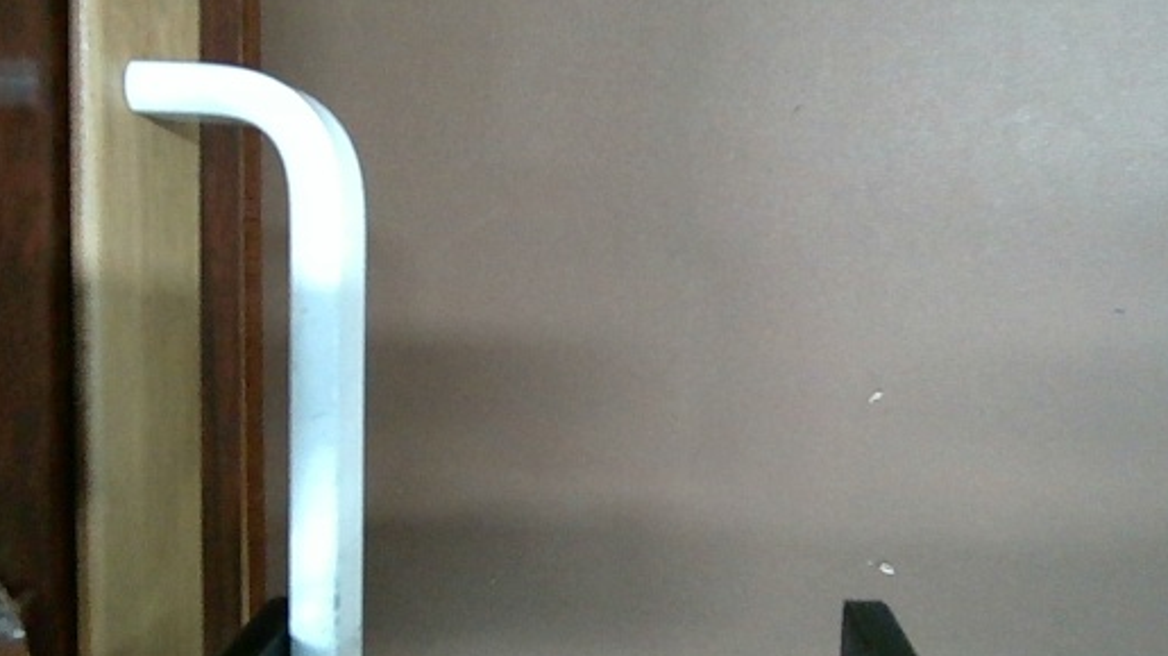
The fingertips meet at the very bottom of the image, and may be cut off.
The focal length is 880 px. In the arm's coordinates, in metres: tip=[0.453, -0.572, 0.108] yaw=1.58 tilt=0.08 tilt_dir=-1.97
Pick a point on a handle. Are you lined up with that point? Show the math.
Handle: pixel (327, 439)
Going straight down, the gripper lands at: (631, 489)
Error right in the picture ≈ -0.032 m
Error up in the picture ≈ 0.046 m
Picture right, in the arm's axes = (cos(yaw), sin(yaw)) = (cos(1.58), sin(1.58)) = (-0.009, 1.000)
Picture up, in the arm's axes = (-sin(yaw), cos(yaw)) = (-1.000, -0.009)
Move = error right × picture right + error up × picture up = -0.032 × (-0.009, 1.000) + 0.046 × (-1.000, -0.009) = (-0.046, -0.032) m
Target = tip + move = (0.453, -0.572) + (-0.046, -0.032) = (0.407, -0.604) m
Length of the move = √((-0.046)² + (-0.032)²) = 0.056 m
Lined up (within 0.02 m)? 0.056 ≥ 0.02, so no
